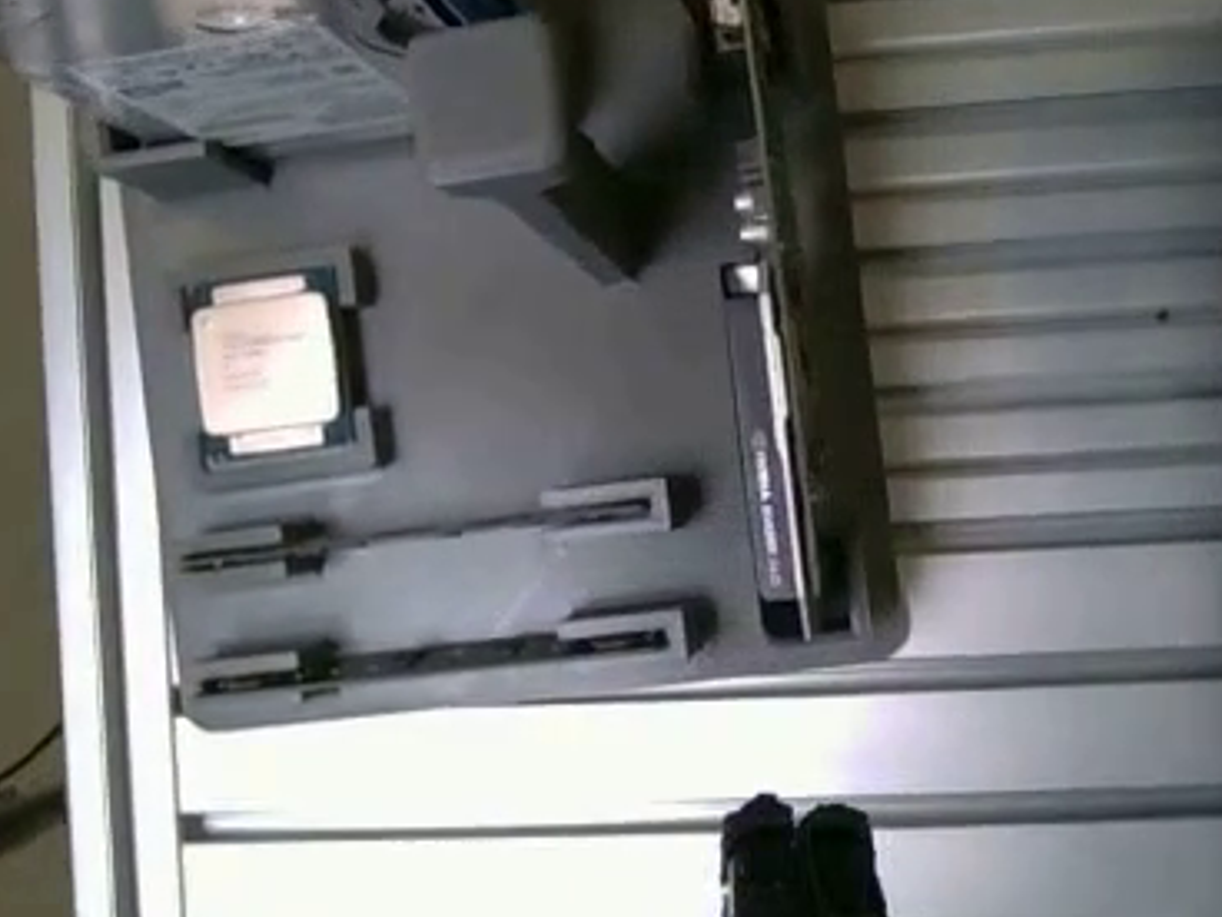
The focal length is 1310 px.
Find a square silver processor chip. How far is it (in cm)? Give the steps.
Location: (260, 330)
Edges: (256, 280), (278, 454)
Size in pixels = √((278 - 256)² + (454 - 280)²) = 175 px
Real size ≈ 5.0 cm
Depth = focal length · real size / size in pixels = 1310 · 5.0 / 175 = 37.4 cm
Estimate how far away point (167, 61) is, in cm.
29.4
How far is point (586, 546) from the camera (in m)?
0.371
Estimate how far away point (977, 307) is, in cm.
36.9
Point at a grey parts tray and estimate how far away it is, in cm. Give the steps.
Location: (416, 559)
Edges: (147, 391), (859, 300)
Size in pixels = √((859 - 147)² + (391 - 300)²) = 718 px
Real size ≈ 21.2 cm
Depth = focal length · real size / size in pixels = 1310 · 21.2 / 718 = 38.7 cm
